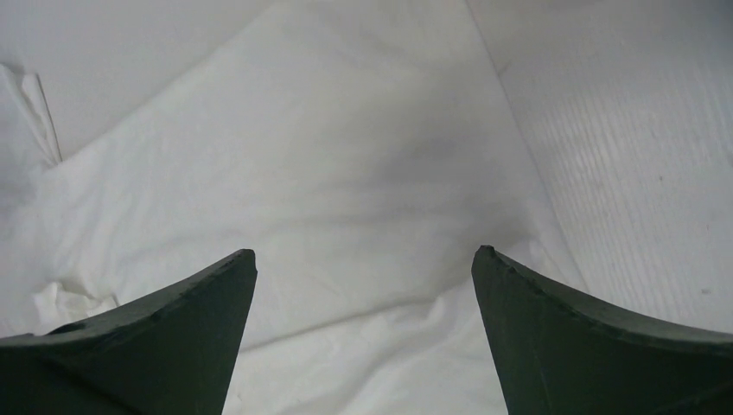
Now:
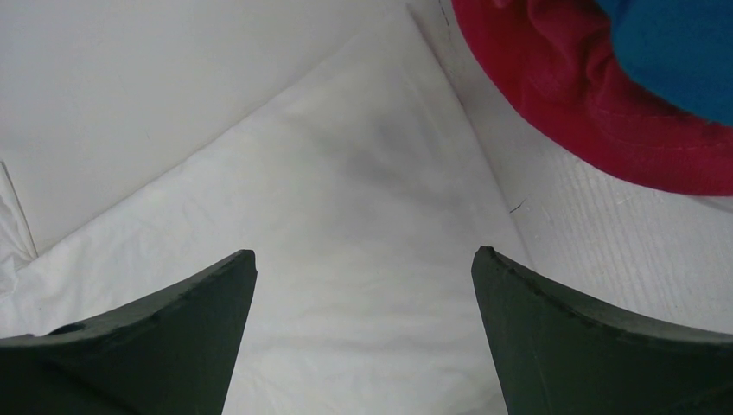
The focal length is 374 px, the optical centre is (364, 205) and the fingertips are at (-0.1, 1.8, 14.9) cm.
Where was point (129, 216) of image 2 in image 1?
[154, 117]
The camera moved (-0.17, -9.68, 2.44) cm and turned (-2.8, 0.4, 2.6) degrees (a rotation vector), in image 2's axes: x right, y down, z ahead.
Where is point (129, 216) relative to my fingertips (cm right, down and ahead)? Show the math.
Match in image 1: (154, 117)
Lens distortion: small
Without the rotation = (154, 117) rotated by (2.8, -0.4, -2.6) degrees = (144, 107)
Shift in y = 107 − 216 = -109 px
Pixels from centre = 107 − 205 = -98 px
Depth = (focal length × move down − pixels from centre × move ahead) ÷ shift = (374 × (-9.68) − (-98) × 2.44) ÷ (-109) = (-3620.32 − (-239.12)) ÷ (-109) = -3381.2 ÷ (-109) = 31.0 cm
Right of the camera = (x − centre x) × depth ÷ focal length = (129 − 364) × 31.0 ÷ 374 = -19.5 cm
Down from the camera = (y − centre y) × depth ÷ focal length = (216 − 205) × 31.0 ÷ 374 = 0.9 cm
From the fingertips = (right, down, depth) − fingertips = (-19.5, 0.9, 31.0) − (-0.1, 1.8, 14.9) = (-19.4, -0.9, 16.1) cm
Between the fingers? no
